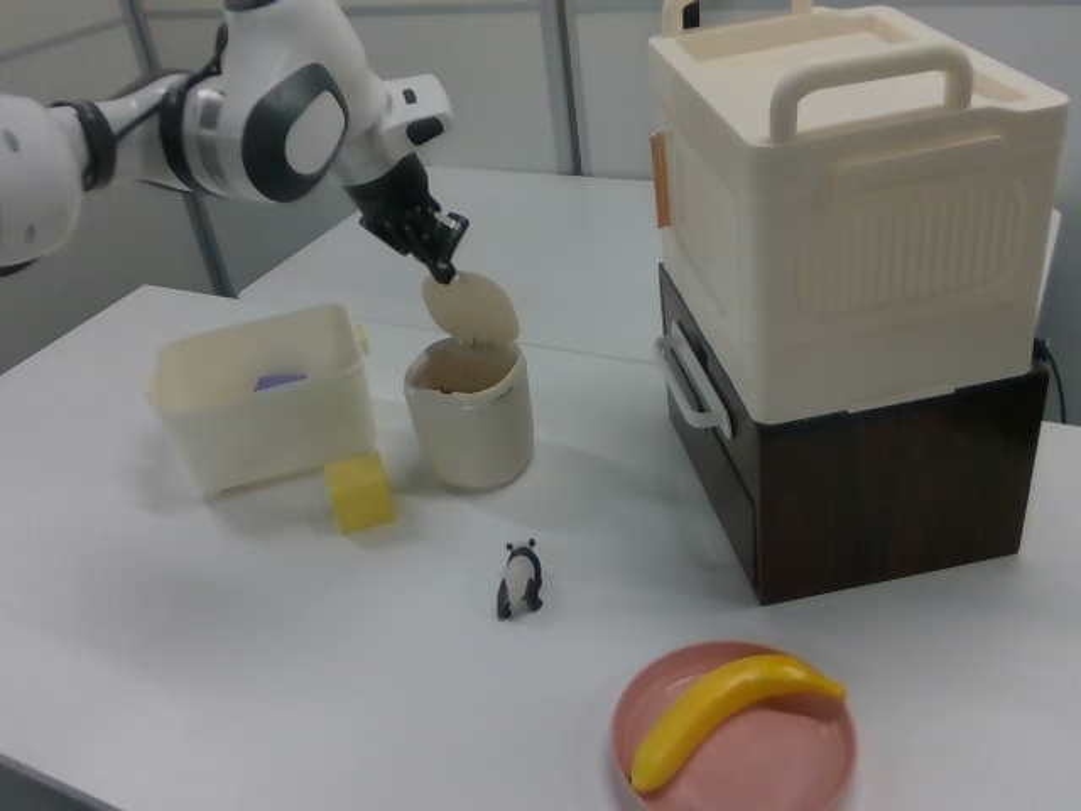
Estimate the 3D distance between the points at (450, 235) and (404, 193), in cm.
6.2
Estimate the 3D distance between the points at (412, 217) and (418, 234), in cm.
2.0
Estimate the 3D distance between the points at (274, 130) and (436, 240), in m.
0.287
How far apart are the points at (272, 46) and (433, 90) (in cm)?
16.8
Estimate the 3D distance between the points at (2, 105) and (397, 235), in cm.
44.4
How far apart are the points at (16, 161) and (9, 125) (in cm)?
2.3
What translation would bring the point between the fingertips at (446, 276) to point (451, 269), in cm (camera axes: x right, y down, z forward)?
0.7, -0.5, -1.5
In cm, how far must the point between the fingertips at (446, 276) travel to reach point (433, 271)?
2.3
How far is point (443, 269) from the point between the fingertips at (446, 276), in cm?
2.4
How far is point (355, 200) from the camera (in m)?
0.955
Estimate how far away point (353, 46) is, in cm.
84.0
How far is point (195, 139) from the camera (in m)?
0.798
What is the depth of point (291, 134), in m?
0.785
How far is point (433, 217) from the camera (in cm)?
97.6
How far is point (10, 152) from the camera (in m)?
0.600
